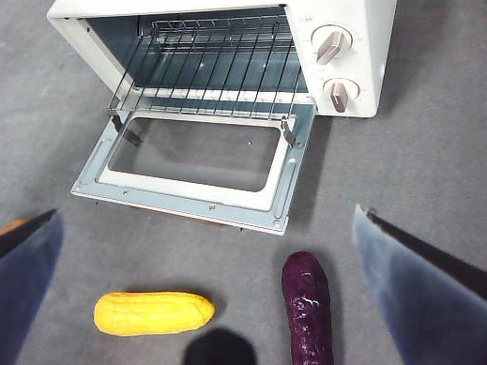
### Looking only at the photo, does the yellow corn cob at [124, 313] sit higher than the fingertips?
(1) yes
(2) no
2

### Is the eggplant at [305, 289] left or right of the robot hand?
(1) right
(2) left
1

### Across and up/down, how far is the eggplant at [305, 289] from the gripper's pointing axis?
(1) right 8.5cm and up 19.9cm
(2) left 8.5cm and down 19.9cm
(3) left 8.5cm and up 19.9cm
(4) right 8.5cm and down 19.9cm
4

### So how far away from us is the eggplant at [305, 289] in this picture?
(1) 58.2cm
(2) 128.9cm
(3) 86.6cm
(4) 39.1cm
4

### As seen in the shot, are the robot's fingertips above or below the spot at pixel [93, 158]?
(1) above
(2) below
2

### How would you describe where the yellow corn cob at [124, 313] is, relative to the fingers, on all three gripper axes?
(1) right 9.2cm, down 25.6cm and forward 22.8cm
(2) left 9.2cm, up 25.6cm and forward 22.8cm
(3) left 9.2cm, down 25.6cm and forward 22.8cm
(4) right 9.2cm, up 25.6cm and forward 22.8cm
3

